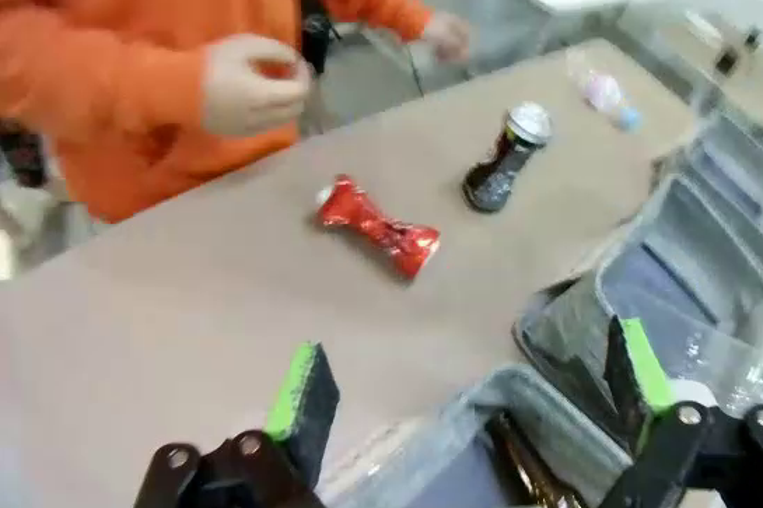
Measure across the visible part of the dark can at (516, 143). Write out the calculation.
Actual size ~ 13.6 cm
Opposite edges: (474, 208), (541, 107)
Apparent size = sqrt((541 - 474)**2 + (208 - 107)**2) = 121 px
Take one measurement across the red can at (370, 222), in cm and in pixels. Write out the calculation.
Actual size ~ 11.8 cm
Opposite edges: (323, 191), (427, 259)
Apparent size = sqrt((427 - 323)**2 + (259 - 191)**2) = 124 px
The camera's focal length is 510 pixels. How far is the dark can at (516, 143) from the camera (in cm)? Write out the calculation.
Depth = focal length * actual size / apparent size = 510 * 13.6 / 121 = 57.3 cm
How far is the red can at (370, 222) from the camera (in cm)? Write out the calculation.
Depth = focal length * actual size / apparent size = 510 * 11.8 / 124 = 48.5 cm
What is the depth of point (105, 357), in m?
0.335
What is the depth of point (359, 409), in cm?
39.0
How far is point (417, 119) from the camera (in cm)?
65.3
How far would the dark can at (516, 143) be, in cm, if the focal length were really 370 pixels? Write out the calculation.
Depth = focal length * actual size / apparent size = 370 * 13.6 / 121 = 41.6 cm
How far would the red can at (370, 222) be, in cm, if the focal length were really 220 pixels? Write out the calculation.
Depth = focal length * actual size / apparent size = 220 * 11.8 / 124 = 20.9 cm
